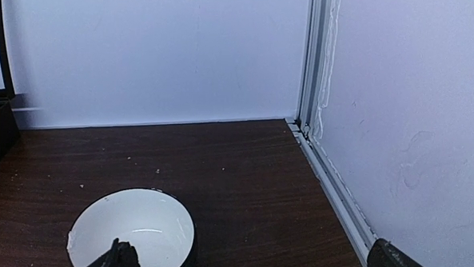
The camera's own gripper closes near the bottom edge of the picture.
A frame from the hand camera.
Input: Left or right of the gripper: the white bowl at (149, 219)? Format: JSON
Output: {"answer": "left"}
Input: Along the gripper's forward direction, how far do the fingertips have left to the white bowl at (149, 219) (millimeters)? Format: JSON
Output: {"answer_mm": 114}
